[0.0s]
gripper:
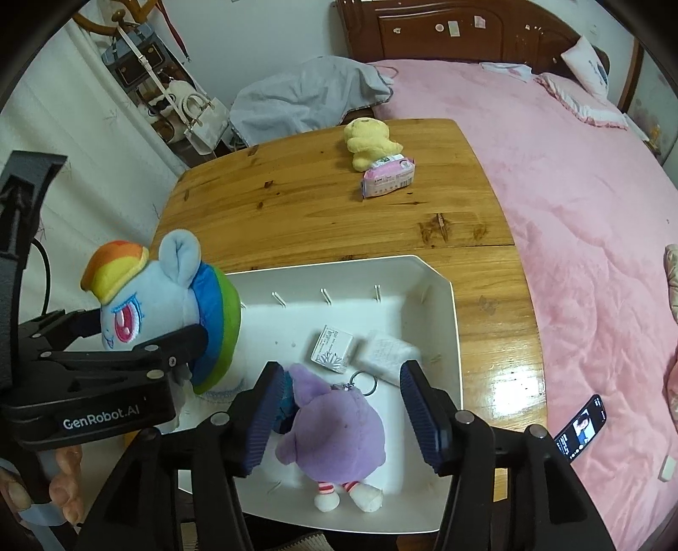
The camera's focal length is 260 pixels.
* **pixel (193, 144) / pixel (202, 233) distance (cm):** 57.9
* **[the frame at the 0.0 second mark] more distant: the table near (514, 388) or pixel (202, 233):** pixel (202, 233)
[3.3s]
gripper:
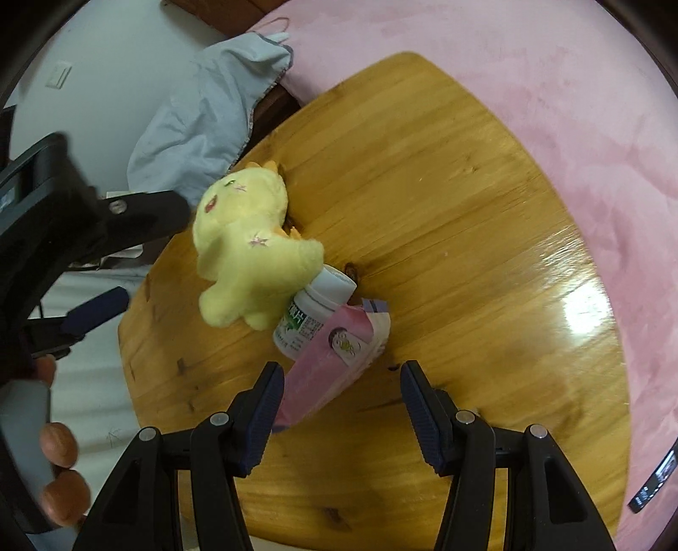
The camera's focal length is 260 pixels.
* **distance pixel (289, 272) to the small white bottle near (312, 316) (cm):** 2.6
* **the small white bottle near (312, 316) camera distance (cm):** 13.8
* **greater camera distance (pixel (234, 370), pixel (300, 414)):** pixel (234, 370)
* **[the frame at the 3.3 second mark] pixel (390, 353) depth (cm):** 14.9
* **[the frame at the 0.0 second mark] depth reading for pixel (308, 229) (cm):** 36.4
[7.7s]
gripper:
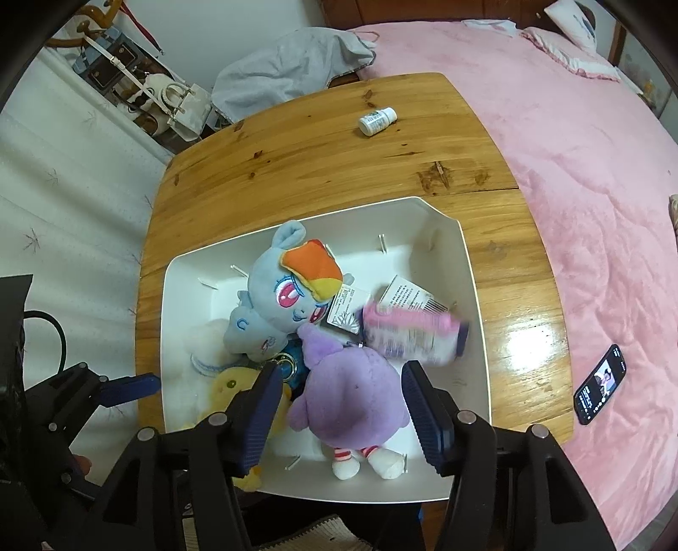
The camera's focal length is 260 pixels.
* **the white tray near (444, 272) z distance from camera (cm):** 24.4
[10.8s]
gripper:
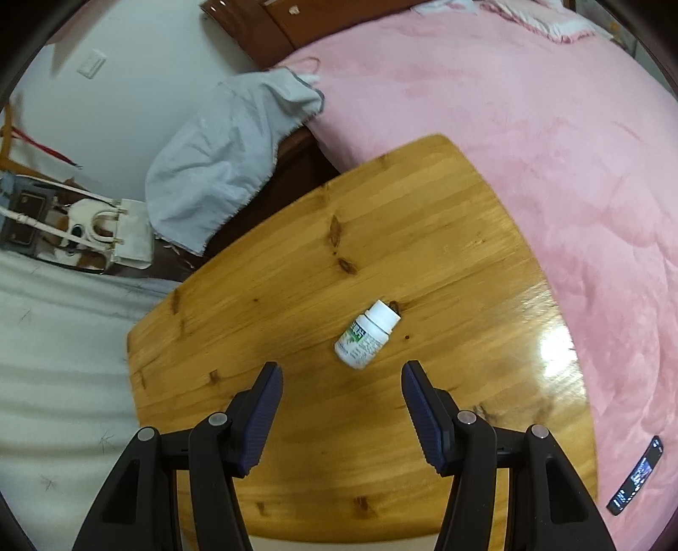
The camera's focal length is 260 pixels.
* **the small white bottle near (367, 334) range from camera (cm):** 19.9
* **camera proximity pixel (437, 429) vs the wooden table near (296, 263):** pixel (437, 429)
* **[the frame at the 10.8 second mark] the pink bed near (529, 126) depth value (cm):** 30.2
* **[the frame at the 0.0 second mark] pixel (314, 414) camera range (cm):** 20.7
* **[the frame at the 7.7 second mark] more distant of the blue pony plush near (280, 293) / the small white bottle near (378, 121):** small white bottle
